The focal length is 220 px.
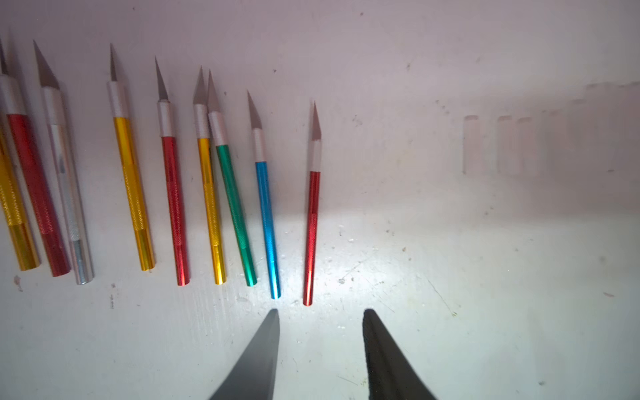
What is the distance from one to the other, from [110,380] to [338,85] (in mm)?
254

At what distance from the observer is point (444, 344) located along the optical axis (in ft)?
0.629

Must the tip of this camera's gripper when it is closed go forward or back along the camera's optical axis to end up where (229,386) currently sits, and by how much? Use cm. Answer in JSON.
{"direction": "back", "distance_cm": 3.6}

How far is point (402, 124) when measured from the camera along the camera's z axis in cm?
16.4

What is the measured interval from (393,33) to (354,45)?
0.030 metres

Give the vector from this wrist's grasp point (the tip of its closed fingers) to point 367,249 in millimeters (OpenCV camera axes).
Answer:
(36, -12, 77)

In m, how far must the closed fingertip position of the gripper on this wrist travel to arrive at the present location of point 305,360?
0.109

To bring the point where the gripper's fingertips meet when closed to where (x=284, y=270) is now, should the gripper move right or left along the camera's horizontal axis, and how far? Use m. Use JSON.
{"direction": "left", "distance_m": 0.027}

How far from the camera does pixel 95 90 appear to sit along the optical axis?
5.38 inches

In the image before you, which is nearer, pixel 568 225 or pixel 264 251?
pixel 264 251

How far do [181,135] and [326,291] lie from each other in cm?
14.5

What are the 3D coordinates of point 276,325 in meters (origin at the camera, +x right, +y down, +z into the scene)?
(-0.018, 0.047, 0.087)

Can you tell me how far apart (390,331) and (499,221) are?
124mm

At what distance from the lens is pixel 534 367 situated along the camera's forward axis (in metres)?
0.208

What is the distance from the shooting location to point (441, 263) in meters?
0.182

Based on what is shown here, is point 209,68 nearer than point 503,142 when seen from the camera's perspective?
Yes

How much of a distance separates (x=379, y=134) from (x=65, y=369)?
0.268 m

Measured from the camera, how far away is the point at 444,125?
6.62 inches

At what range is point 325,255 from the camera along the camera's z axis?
0.553ft

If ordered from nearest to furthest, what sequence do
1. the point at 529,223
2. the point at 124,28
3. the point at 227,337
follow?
the point at 124,28
the point at 227,337
the point at 529,223

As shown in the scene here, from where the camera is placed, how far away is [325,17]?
14.9cm

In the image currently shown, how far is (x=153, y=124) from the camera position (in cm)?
14.3

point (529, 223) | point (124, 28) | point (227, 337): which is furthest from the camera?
point (529, 223)

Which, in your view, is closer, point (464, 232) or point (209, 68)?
point (209, 68)

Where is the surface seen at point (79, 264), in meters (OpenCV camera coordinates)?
(-0.156, 0.041, 0.144)

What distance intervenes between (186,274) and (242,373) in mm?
115

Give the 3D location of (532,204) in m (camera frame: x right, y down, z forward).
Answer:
(0.177, 0.006, 0.186)
